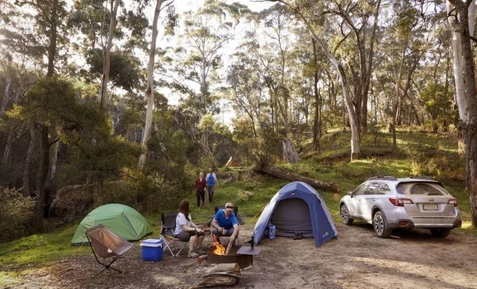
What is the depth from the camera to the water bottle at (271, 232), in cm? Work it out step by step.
Edge pixels: (272, 224), (271, 238)
Actual size parallel to the image plane ≈ 38.8 cm
Apparent size = √((272 − 271)² + (238 − 224)²) = 14 px
Focal length ≈ 300 px
Distance = focal length × actual size / apparent size = 300 × 38.8 / 14 = 831.4 cm
